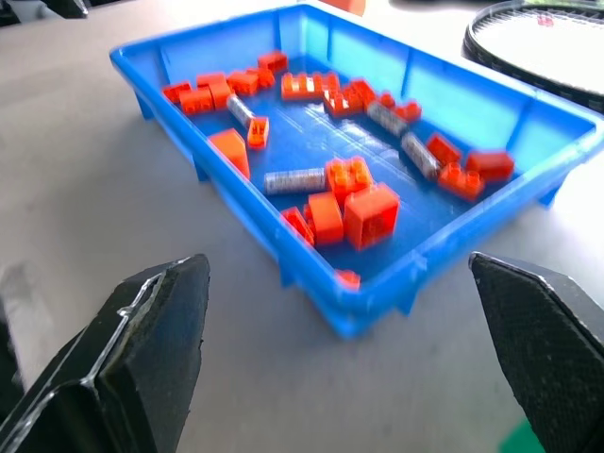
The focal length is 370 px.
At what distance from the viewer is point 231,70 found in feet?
1.297

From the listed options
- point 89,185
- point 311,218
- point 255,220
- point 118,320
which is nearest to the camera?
point 118,320

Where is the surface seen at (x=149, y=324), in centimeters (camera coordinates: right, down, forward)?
(-2.6, 1.7, 6.4)

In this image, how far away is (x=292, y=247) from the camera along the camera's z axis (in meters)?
0.174

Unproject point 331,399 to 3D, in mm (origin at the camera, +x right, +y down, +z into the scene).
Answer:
(17, 85, 182)

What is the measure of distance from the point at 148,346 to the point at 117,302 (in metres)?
0.012

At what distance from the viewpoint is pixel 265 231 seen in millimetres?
186

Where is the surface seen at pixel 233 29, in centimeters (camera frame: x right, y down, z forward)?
(-6.5, -20.2, 37.9)

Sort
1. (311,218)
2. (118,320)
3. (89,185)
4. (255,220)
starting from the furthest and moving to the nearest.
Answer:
1. (89,185)
2. (311,218)
3. (255,220)
4. (118,320)

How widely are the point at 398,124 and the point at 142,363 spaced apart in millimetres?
302

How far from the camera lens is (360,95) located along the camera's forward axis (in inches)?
13.83

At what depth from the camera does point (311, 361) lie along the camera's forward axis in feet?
0.638

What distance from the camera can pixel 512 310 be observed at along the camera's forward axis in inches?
3.18

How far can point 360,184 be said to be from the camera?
0.840 feet

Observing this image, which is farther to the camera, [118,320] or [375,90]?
[375,90]

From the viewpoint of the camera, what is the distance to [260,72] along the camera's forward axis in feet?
1.257

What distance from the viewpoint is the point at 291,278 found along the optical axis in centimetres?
22.0

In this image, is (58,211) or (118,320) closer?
(118,320)

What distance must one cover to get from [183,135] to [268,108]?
13.1 cm

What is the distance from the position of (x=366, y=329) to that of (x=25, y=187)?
306 millimetres

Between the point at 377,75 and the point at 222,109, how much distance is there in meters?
0.154

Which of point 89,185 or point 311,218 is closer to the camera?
point 311,218

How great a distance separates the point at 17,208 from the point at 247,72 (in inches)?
9.60
